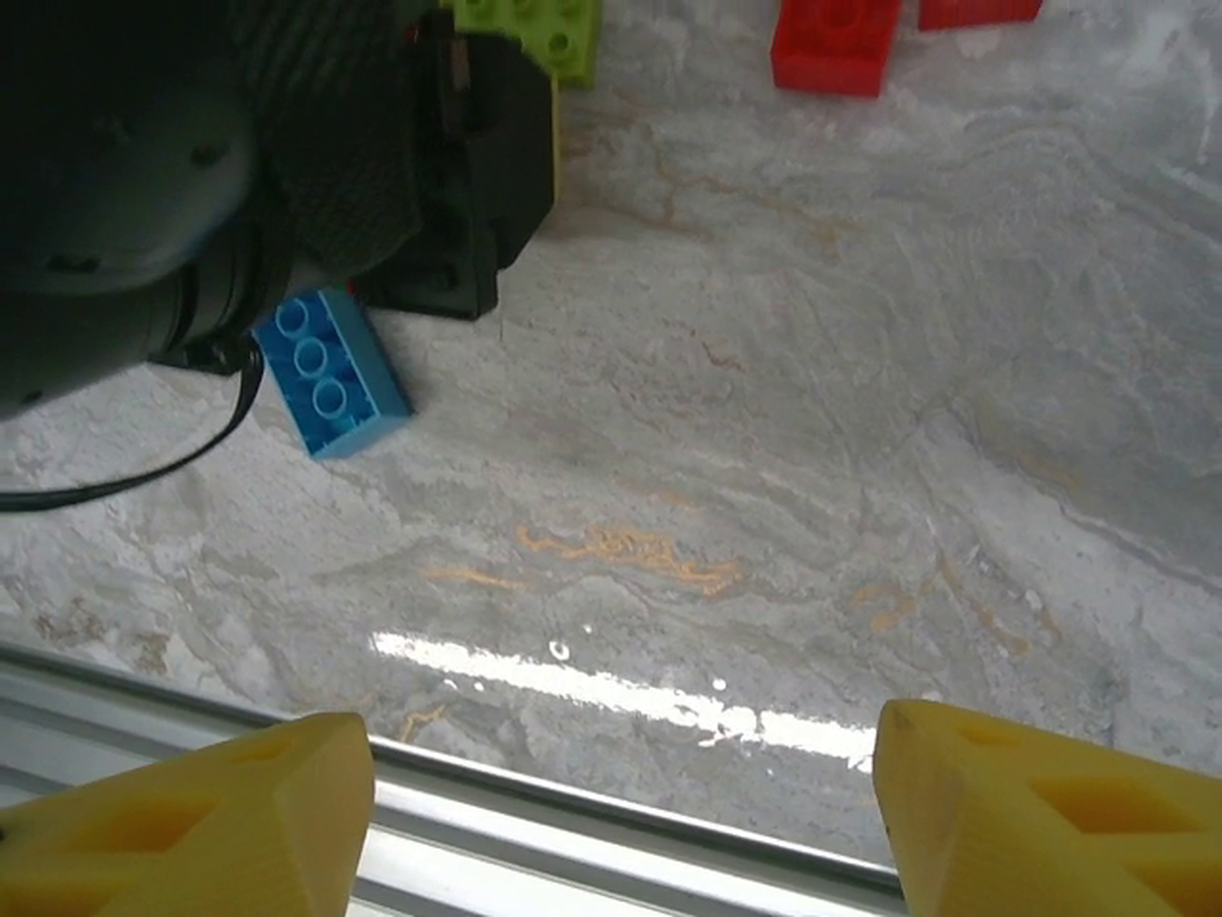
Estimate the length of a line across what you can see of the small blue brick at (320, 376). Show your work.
Real size ≈ 3.7 cm
Endpoints: (282, 396), (378, 348)
Size in pixels = √((378 - 282)² + (396 - 348)²) = 107 px
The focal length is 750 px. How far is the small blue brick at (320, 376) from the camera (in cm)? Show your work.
Distance from the camera = focal length × real size / size in pixels = 750 × 3.7 / 107 = 25.9 cm
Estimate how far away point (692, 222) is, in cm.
24.0
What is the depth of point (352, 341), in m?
0.251
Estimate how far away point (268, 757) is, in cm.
7.7
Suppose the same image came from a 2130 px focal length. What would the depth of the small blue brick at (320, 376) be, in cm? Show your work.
Distance from the camera = focal length × real size / size in pixels = 2130 × 3.7 / 107 = 73.7 cm
